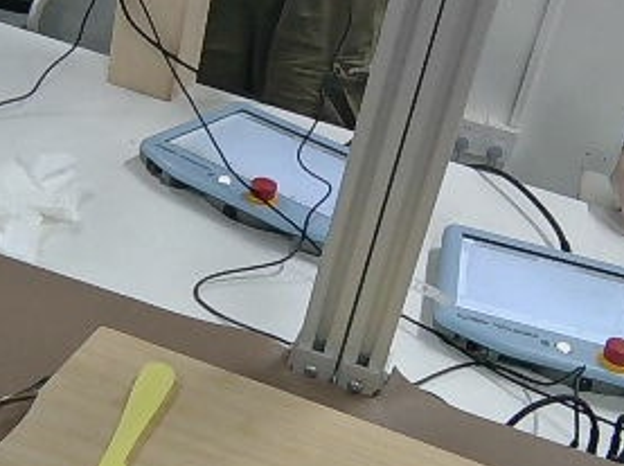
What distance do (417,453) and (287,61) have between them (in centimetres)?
112.8

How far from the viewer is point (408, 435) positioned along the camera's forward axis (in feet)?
2.27

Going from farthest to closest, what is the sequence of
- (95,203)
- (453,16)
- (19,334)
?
(95,203), (19,334), (453,16)

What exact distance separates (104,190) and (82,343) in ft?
1.43

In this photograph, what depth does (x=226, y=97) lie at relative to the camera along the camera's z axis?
1431 mm

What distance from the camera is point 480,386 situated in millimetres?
957

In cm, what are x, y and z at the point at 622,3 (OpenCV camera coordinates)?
(73.5, -54.4, 244.7)

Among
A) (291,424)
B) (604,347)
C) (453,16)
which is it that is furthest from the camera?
(604,347)

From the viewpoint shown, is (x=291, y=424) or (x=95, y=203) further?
(x=95, y=203)

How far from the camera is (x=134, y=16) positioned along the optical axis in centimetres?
134.3

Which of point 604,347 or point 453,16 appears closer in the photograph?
point 453,16

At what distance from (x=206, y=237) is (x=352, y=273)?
16.72 inches

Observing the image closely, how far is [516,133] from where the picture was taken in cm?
261.5

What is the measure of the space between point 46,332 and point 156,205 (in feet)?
1.36

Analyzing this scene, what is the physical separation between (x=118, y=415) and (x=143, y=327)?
11.7cm

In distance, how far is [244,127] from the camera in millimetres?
1287

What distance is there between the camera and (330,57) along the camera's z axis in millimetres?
1701

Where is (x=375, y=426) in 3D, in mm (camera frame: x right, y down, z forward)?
(41, 126, 678)

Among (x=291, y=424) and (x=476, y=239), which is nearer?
(x=291, y=424)

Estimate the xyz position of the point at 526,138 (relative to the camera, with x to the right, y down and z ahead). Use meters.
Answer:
(0.546, -0.242, 2.650)

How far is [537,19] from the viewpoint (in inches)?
98.64

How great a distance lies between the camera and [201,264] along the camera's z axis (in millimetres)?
1042

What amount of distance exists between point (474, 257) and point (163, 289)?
34.0 cm
